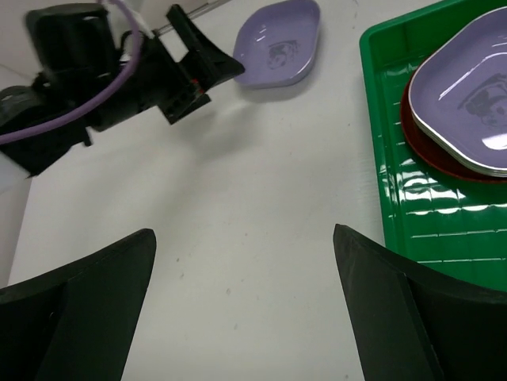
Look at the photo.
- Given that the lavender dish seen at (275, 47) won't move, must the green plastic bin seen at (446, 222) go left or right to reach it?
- Left
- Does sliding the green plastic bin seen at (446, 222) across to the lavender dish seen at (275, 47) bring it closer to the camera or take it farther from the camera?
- Farther
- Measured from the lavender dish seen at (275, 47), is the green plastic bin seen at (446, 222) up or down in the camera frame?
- Down
